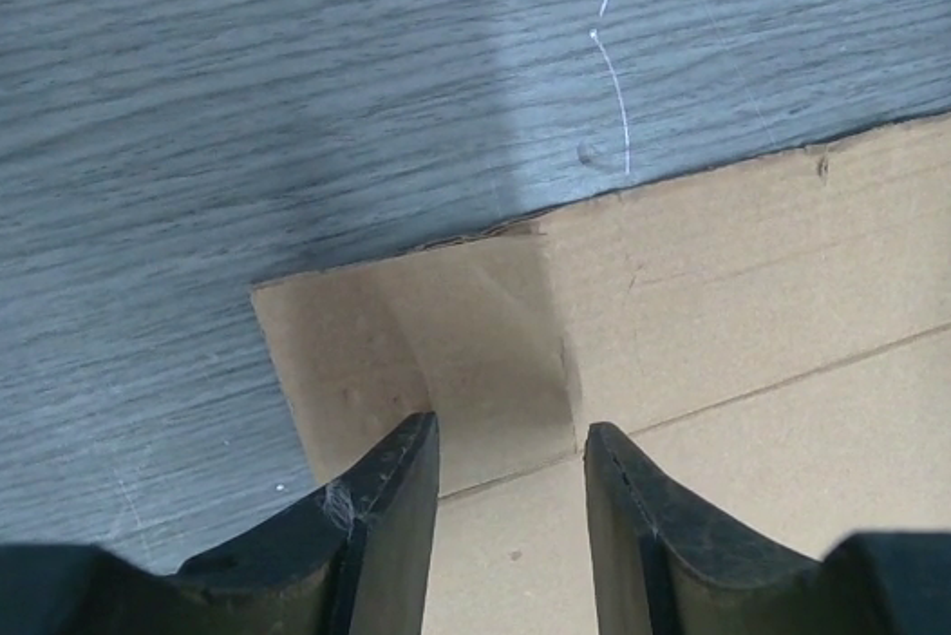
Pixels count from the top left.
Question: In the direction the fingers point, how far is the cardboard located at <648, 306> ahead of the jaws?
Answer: 2.6 centimeters

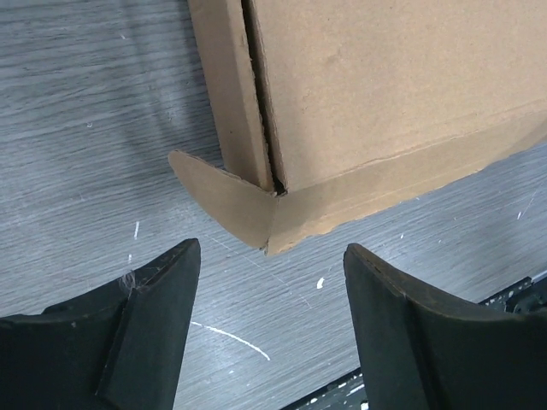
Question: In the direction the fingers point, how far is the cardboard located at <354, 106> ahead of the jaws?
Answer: 3.1 centimeters

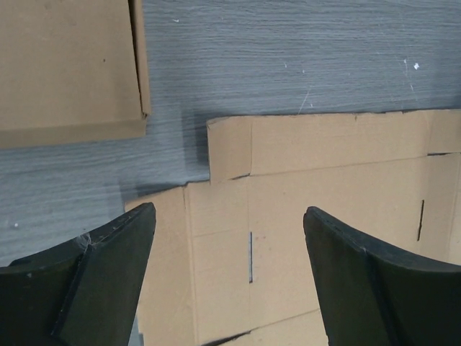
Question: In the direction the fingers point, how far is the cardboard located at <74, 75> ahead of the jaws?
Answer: 6.7 centimeters

